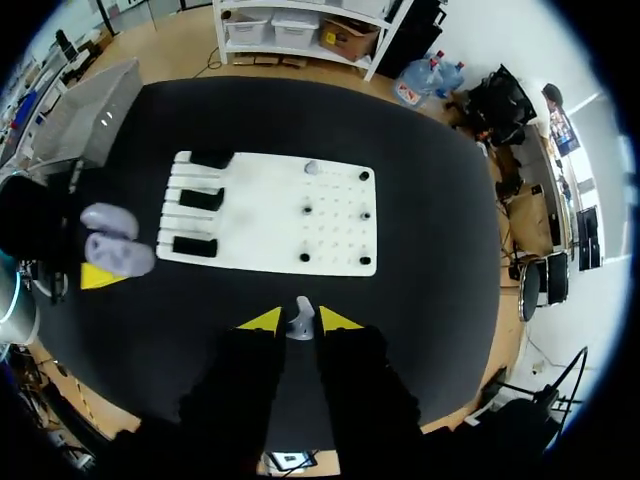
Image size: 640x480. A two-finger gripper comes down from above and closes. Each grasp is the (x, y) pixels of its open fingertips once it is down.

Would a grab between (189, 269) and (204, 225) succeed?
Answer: Yes

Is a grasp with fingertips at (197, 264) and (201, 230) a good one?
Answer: Yes

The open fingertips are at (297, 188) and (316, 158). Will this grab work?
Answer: Yes

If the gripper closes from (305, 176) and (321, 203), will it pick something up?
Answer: No

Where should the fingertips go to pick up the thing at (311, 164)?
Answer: [[295, 175], [321, 173]]

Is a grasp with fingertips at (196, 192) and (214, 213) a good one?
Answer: No

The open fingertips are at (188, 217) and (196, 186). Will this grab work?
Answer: Yes

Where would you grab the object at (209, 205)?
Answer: [[202, 218], [207, 187]]

